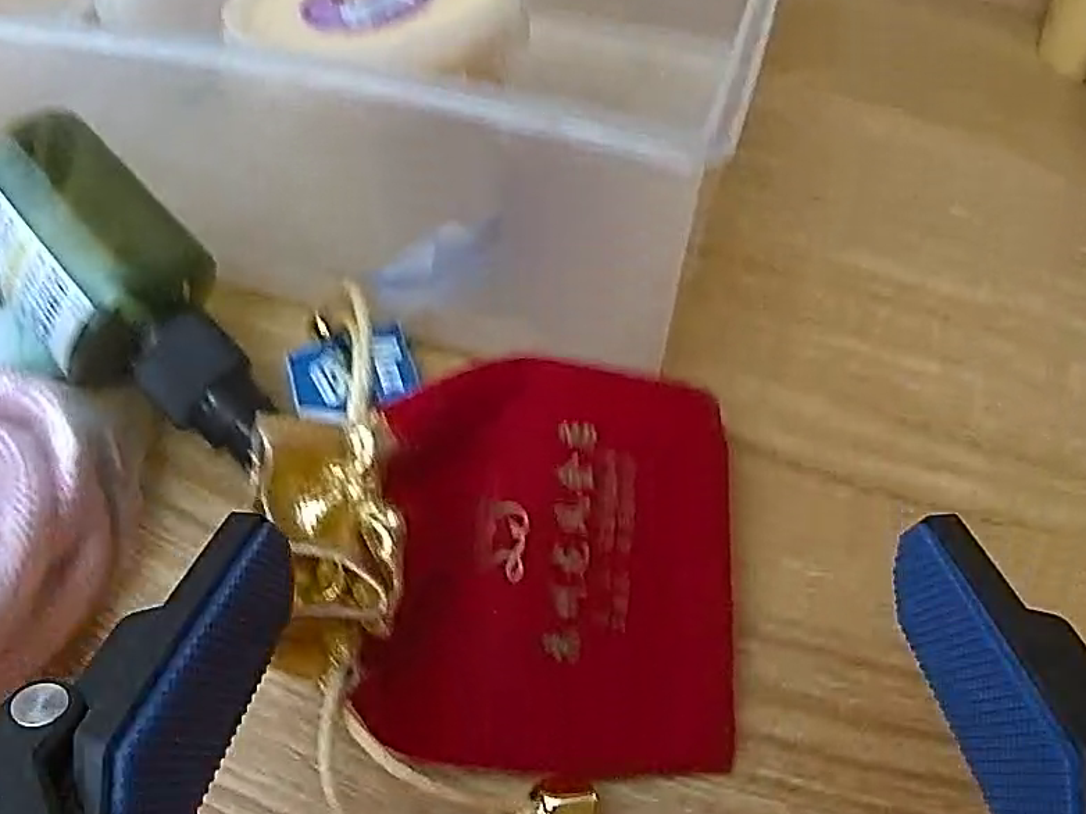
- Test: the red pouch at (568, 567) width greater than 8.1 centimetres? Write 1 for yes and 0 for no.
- 0
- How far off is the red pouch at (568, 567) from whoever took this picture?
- around 144 millimetres
